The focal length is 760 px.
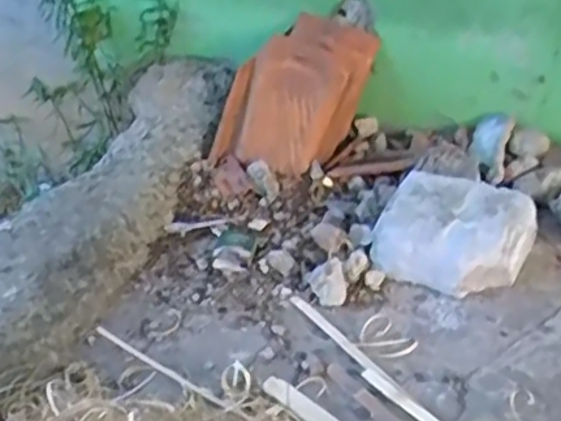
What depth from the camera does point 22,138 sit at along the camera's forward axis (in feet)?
7.287

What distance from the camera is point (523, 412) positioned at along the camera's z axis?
1.025 metres

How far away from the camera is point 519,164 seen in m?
1.513

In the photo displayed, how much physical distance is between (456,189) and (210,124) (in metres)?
0.571

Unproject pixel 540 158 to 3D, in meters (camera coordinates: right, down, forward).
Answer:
(0.505, -0.101, 1.494)

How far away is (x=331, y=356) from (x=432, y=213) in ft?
1.015

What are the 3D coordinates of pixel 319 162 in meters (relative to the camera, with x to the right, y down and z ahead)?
(0.078, -0.096, 1.529)

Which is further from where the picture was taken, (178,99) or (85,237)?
(178,99)

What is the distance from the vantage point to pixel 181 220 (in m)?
1.479

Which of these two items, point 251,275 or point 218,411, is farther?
point 251,275

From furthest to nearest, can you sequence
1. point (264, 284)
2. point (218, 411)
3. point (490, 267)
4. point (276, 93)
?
point (276, 93) → point (264, 284) → point (490, 267) → point (218, 411)

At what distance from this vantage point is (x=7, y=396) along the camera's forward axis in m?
1.044

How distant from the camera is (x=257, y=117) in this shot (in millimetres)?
1588

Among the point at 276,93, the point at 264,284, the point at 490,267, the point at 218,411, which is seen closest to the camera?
the point at 218,411

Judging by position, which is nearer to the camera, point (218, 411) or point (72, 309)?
point (218, 411)

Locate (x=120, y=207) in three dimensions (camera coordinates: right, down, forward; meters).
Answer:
(-0.299, -0.005, 1.418)

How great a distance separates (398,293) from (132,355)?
0.449 meters

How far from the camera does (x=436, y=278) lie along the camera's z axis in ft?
4.128

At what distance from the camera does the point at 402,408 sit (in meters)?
1.050

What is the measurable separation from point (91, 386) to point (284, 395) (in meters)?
0.280

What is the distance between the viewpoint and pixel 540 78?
5.094ft

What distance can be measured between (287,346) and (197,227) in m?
0.367

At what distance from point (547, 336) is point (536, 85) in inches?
24.58
